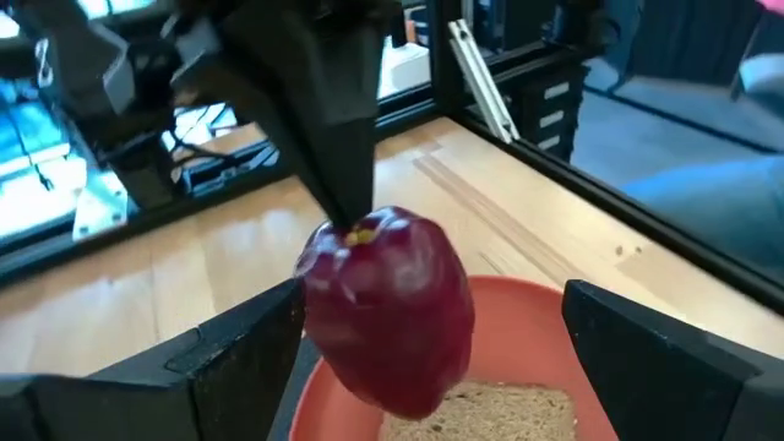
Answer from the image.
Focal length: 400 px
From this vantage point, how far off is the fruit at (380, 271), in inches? 5.1 in.
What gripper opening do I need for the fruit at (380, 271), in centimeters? 6.0 cm.
